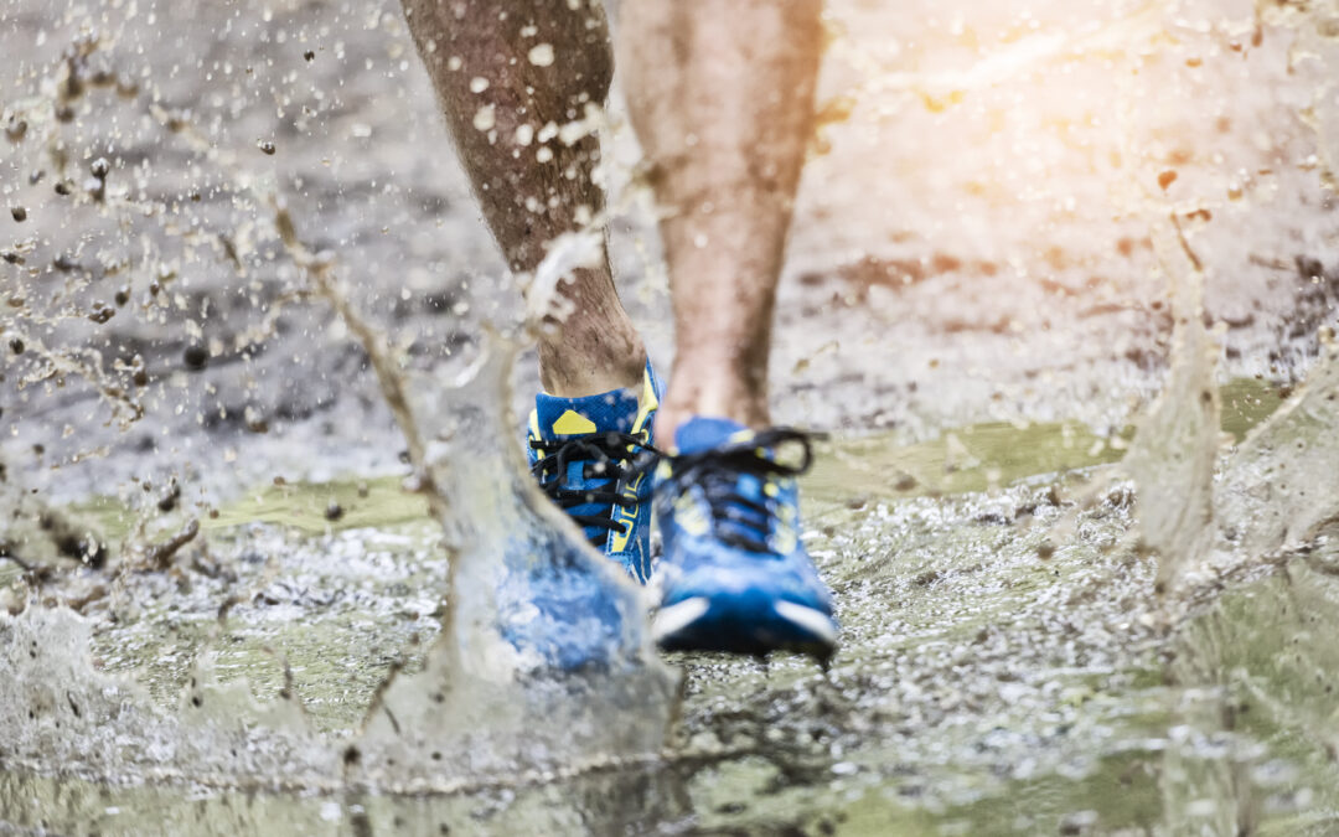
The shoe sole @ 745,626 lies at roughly 108 cm from the camera.
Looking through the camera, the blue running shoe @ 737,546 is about 111 cm away.
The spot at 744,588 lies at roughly 108 cm from the camera.
